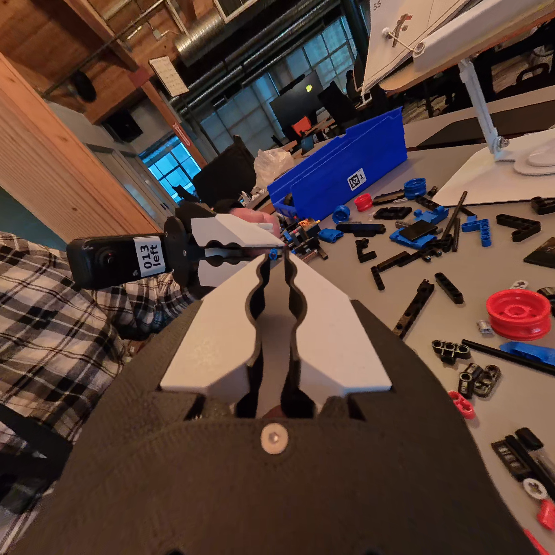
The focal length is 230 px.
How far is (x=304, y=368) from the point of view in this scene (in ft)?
0.229

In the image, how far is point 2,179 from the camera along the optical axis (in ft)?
1.889

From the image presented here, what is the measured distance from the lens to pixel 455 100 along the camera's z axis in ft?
6.816

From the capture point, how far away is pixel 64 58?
327.7cm

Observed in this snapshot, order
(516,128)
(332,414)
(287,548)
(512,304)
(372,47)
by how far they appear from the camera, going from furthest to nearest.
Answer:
(516,128) > (372,47) > (512,304) > (332,414) > (287,548)

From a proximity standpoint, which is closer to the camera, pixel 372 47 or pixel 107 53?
pixel 372 47

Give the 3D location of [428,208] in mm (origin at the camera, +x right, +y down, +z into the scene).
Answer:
(216, -98, 333)

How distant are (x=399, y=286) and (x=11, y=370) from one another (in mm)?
391

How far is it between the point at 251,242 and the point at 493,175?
0.350 metres

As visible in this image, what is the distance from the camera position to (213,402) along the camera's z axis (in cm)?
5.9

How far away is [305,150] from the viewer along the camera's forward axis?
1490 millimetres

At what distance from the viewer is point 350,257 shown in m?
0.348

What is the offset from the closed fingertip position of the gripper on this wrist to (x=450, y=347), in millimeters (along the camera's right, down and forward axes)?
(131, 68, 24)

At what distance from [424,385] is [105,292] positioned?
0.435 metres

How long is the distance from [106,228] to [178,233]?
1.946 ft

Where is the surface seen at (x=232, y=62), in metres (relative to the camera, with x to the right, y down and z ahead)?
(-0.903, -4.329, 4.677)

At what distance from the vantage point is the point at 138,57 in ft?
12.825

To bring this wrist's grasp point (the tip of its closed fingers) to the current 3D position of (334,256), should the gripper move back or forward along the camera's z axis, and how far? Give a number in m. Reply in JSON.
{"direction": "forward", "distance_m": 0.224}

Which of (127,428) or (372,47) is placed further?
(372,47)

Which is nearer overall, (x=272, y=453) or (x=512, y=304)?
(x=272, y=453)

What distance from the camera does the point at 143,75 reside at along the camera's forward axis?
3980 millimetres

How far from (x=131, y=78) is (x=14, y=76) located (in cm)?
483.9

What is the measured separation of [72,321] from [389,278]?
38.3 centimetres

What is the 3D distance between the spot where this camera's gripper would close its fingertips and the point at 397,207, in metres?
0.304

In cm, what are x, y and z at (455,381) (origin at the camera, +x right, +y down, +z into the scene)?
(12.4, 7.3, 16.2)

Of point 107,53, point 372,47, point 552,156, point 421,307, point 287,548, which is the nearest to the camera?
point 287,548

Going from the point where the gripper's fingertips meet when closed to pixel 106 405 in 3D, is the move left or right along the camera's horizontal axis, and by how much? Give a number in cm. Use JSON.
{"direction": "left", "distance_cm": 4.4}
